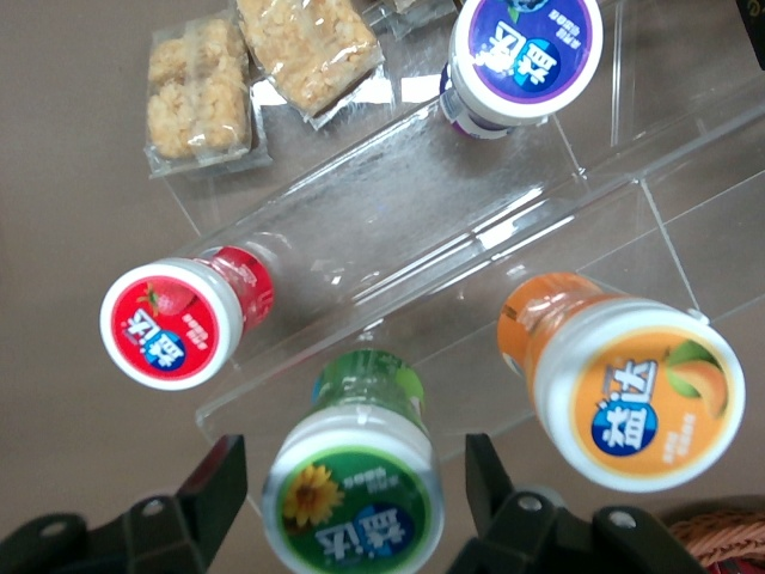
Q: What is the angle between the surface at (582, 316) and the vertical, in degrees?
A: 1°.
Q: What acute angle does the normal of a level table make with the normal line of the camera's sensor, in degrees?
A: 10°.
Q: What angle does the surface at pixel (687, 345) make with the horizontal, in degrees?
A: 4°.
